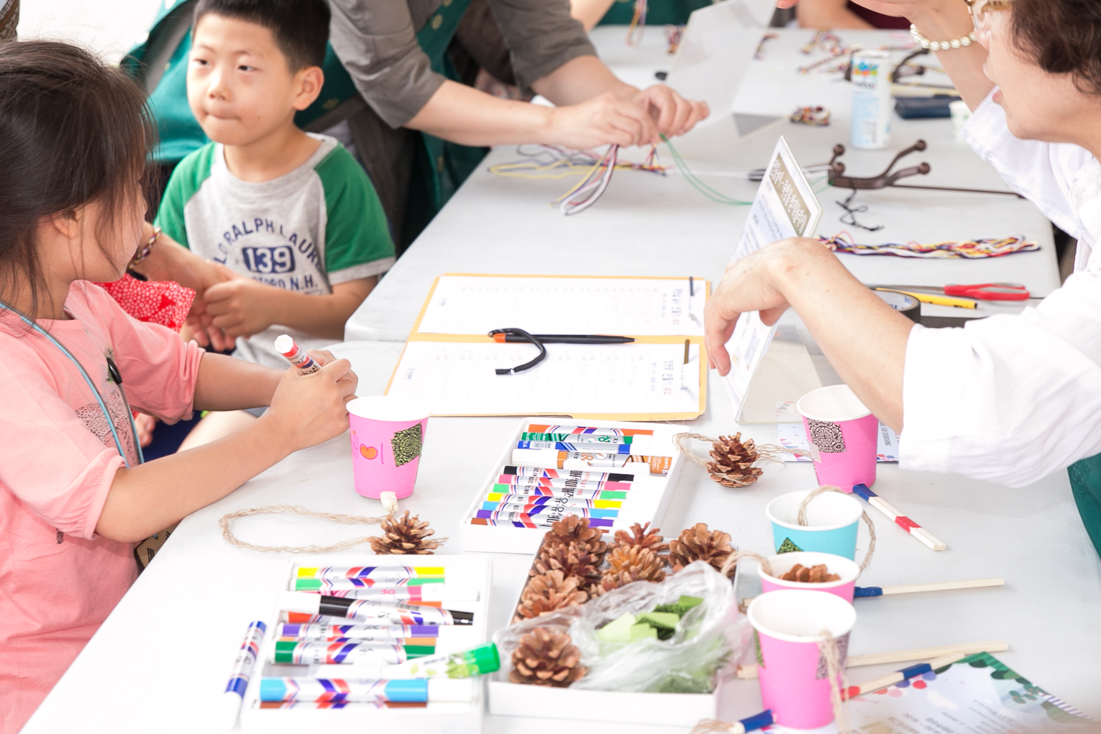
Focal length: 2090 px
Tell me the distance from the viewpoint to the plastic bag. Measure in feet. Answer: about 5.1 feet
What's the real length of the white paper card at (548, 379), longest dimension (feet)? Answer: about 1.0 feet
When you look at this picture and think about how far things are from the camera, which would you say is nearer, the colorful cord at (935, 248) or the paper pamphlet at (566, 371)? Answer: the paper pamphlet
